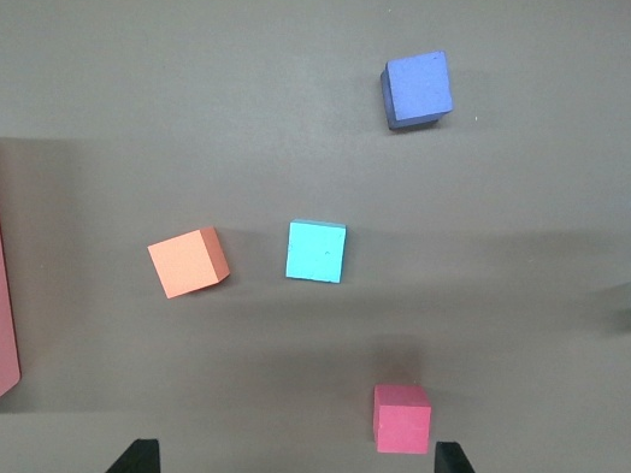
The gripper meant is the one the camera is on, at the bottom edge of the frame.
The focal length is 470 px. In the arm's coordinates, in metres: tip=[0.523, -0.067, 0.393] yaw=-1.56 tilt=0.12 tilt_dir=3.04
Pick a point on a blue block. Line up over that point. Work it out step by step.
Blue block: pixel (316, 243)
Where the gripper would land: (323, 269)
Gap right in the picture ~ -0.007 m
Gap up in the picture ~ 0.027 m
Picture right, in the arm's axes = (cos(yaw), sin(yaw)) = (cos(-1.56), sin(-1.56)) = (0.011, -1.000)
Picture up, in the arm's axes = (-sin(yaw), cos(yaw)) = (1.000, 0.011)
Move = gap right * picture right + gap up * picture up = -0.007 * (0.011, -1.000) + 0.027 * (1.000, 0.011) = (0.027, 0.007) m
Goal = tip + move = (0.523, -0.067) + (0.027, 0.007) = (0.550, -0.060) m
Length of the move = sqrt(0.027**2 + 0.007**2) = 0.028 m
Already lined up (within 0.02 m)? 0.028 >= 0.02, so no
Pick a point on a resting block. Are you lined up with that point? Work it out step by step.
Resting block: pixel (401, 406)
Where the gripper would land: (323, 269)
Gap right in the picture ~ 0.086 m
Gap up in the picture ~ -0.159 m
Picture right, in the arm's axes = (cos(yaw), sin(yaw)) = (cos(-1.56), sin(-1.56)) = (0.011, -1.000)
Picture up, in the arm's axes = (-sin(yaw), cos(yaw)) = (1.000, 0.011)
Move = gap right * picture right + gap up * picture up = 0.086 * (0.011, -1.000) + (-0.159) * (1.000, 0.011) = (-0.158, -0.088) m
Goal = tip + move = (0.523, -0.067) + (-0.158, -0.088) = (0.365, -0.155) m
Length of the move = sqrt((-0.158)**2 + (-0.088)**2) = 0.181 m
Lined up (within 0.02 m)? 0.181 >= 0.02, so no
